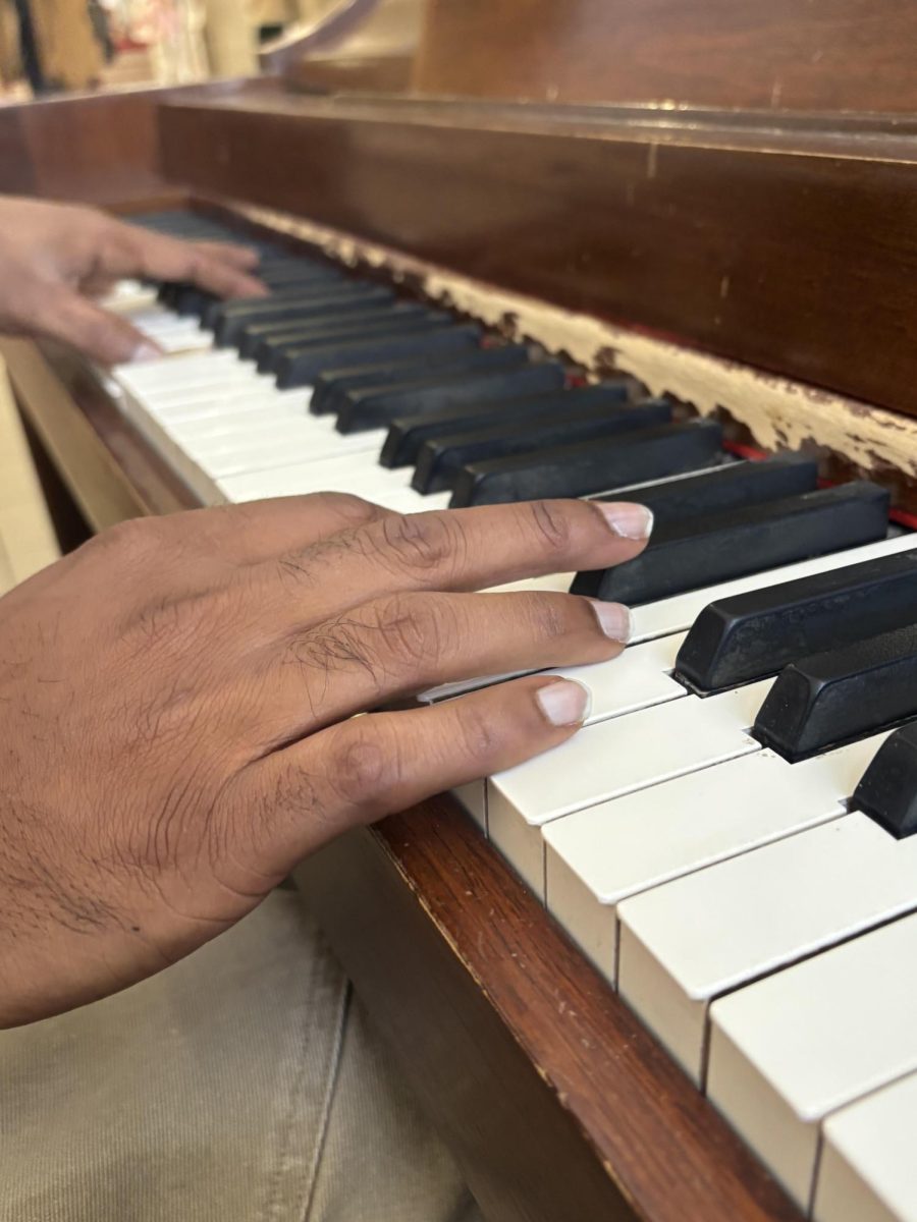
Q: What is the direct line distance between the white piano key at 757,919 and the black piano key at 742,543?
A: ~11.9 centimetres.
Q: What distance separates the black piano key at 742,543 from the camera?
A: ~37.8 centimetres.
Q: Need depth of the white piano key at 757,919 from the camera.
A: ~28.0 centimetres.
